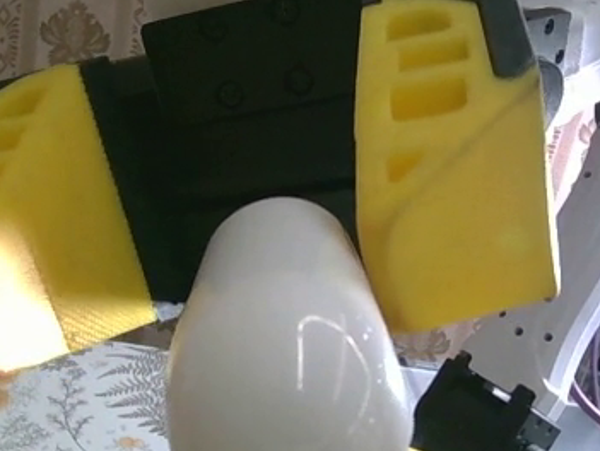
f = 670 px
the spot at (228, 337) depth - 2.1 inches.
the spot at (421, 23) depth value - 4.5 inches.
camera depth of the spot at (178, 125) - 6.0 inches.
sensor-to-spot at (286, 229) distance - 2.8 inches.
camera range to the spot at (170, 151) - 6.2 inches.
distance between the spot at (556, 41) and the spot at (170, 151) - 7.6 inches.
